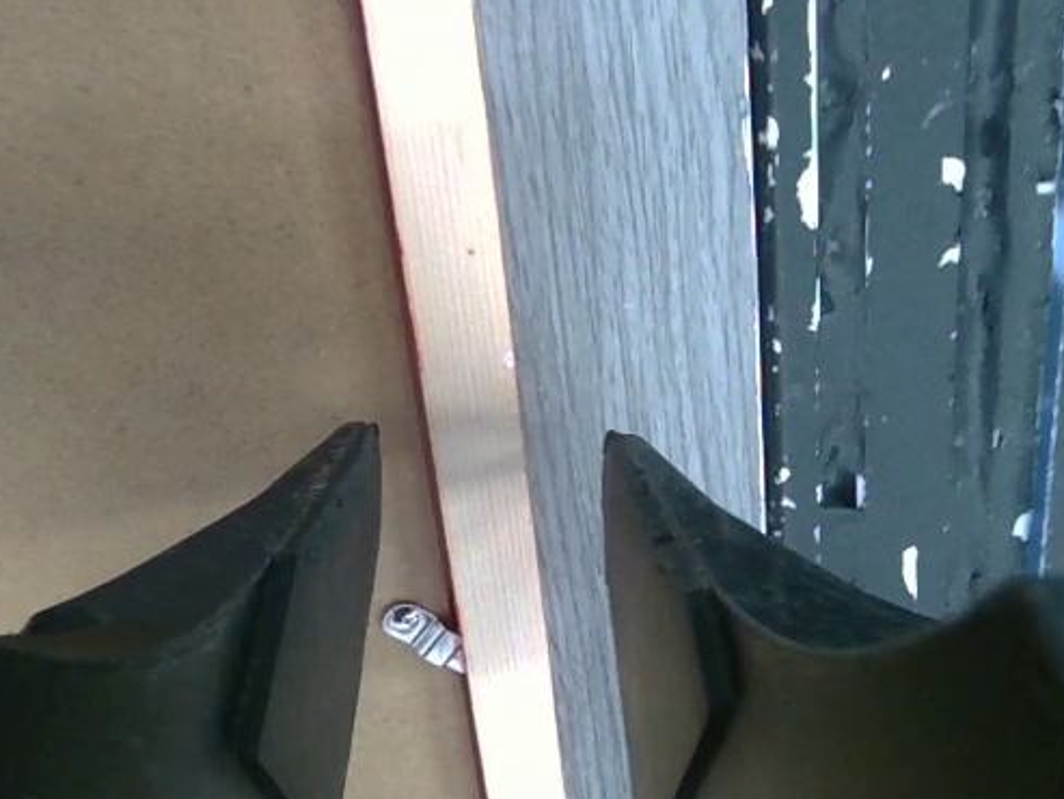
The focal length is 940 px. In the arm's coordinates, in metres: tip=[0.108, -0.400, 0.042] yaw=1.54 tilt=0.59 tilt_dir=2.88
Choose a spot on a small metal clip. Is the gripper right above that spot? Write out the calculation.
Small metal clip: pixel (411, 623)
Spot straight below the gripper: (471, 401)
Error right in the picture ≈ -0.012 m
Error up in the picture ≈ -0.046 m
Picture right, in the arm's axes = (cos(yaw), sin(yaw)) = (cos(1.54), sin(1.54)) = (0.031, 1.000)
Picture up, in the arm's axes = (-sin(yaw), cos(yaw)) = (-1.000, 0.031)
Move = error right × picture right + error up × picture up = -0.012 × (0.031, 1.000) + (-0.046) × (-1.000, 0.031) = (0.046, -0.013) m
Goal = tip + move = (0.108, -0.400) + (0.046, -0.013) = (0.154, -0.413) m
Length of the move = √(0.046² + (-0.013)²) = 0.048 m
Lined up (within 0.02 m)? 0.048 ≥ 0.02, so no
